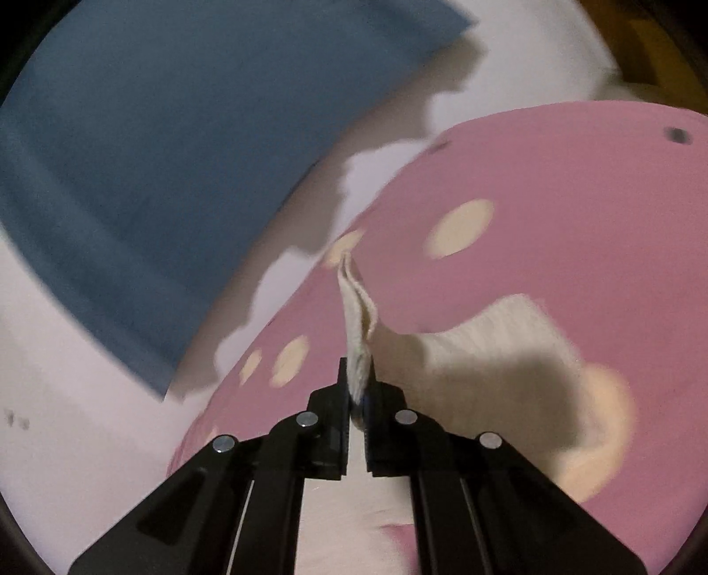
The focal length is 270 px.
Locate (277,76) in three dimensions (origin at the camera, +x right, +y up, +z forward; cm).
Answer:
(-19.1, 53.2, 47.0)

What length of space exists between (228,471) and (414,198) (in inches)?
20.61

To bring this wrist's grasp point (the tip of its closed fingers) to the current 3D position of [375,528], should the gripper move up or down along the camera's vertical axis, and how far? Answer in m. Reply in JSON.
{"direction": "down", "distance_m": 0.155}

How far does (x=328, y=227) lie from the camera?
73.3 centimetres

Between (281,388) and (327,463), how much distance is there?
0.43 meters

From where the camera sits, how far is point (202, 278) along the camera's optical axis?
614mm

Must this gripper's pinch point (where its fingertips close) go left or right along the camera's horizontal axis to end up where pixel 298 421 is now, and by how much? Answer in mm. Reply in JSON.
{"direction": "left", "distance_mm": 19}

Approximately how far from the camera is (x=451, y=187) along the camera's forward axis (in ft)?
1.37

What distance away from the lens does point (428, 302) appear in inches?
11.93

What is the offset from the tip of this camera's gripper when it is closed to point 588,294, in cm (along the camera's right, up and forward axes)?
(17.5, 3.8, 2.0)

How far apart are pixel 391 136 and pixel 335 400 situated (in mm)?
764

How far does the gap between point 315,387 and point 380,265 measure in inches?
8.65

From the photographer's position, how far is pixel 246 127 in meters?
0.50

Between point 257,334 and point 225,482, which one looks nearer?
point 225,482

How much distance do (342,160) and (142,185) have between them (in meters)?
0.54

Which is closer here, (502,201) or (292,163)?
(502,201)

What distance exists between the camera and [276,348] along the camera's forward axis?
574mm

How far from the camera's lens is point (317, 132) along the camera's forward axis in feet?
1.82

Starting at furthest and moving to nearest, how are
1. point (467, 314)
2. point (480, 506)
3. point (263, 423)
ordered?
point (263, 423) > point (467, 314) > point (480, 506)

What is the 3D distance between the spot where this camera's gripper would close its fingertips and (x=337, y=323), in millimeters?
307

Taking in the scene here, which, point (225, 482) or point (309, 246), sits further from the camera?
point (309, 246)

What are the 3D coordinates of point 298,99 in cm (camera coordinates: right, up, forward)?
(-14.0, 47.0, 50.7)

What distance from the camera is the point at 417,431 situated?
69 millimetres

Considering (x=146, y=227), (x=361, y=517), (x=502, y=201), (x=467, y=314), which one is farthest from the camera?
(x=146, y=227)

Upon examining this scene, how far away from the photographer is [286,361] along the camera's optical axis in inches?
19.76

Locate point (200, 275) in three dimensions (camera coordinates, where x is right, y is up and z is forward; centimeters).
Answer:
(-40.2, 5.4, 60.9)

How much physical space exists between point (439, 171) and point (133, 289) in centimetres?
82.4
